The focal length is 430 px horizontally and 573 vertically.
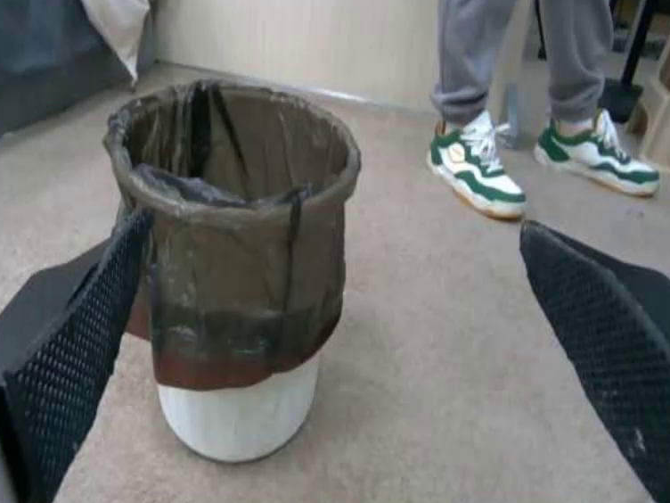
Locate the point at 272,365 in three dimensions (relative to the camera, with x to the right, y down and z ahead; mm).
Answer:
(-58, 78, 398)

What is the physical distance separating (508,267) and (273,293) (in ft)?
1.945

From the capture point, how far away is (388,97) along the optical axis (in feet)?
4.662

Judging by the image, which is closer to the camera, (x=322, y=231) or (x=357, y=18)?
(x=322, y=231)

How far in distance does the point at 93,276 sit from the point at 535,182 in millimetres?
1192

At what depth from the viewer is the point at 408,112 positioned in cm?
140.0

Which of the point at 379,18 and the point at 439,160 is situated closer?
the point at 439,160

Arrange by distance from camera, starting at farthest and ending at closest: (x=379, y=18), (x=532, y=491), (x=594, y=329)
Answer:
1. (x=379, y=18)
2. (x=532, y=491)
3. (x=594, y=329)

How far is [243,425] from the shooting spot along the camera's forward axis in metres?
0.441

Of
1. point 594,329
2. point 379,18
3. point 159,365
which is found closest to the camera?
point 594,329

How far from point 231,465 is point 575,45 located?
1024 mm

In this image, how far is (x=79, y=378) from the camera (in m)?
0.082

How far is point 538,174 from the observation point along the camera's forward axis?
117.7 centimetres

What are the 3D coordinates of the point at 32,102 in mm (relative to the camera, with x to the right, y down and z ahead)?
(-741, -274, 1009)

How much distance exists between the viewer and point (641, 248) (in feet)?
3.108

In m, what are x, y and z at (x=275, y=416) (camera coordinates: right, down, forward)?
(-0.062, 0.129, 0.454)

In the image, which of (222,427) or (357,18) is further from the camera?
(357,18)

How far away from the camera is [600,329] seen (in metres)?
0.093

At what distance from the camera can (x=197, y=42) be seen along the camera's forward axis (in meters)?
1.478

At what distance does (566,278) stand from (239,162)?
50.6 cm

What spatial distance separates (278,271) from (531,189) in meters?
0.912

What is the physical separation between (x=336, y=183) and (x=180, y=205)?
0.133m

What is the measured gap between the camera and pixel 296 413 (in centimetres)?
48.2
